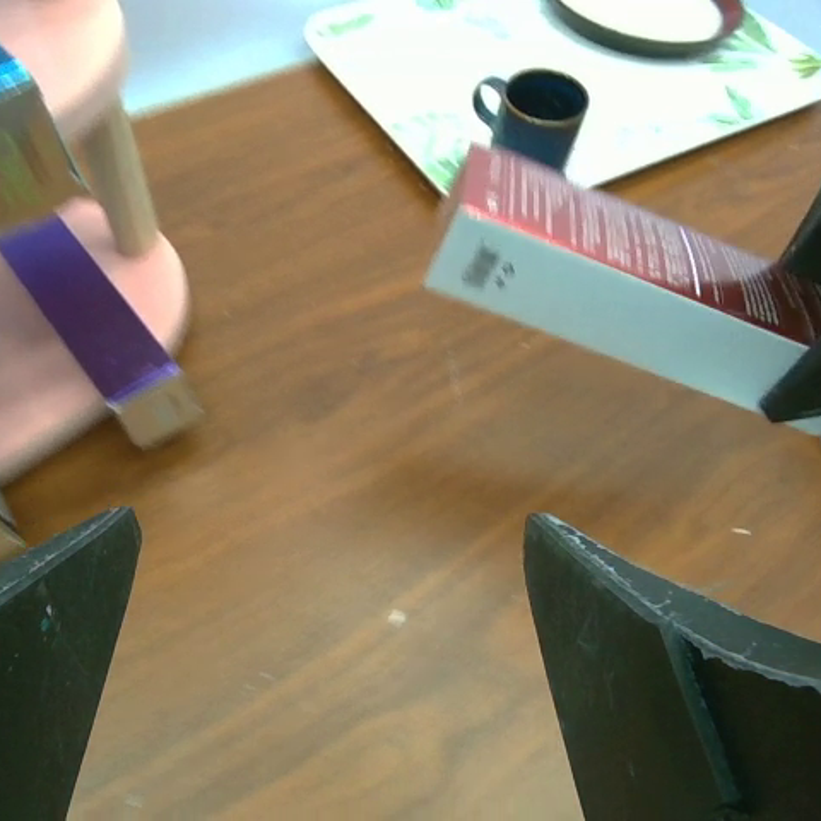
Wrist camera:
> Would the dark mug survive a crop that discards the right half of the image?
no
> If the dark mug were shoved to the right across the picture, would it head toward the middle or the edge?
the edge
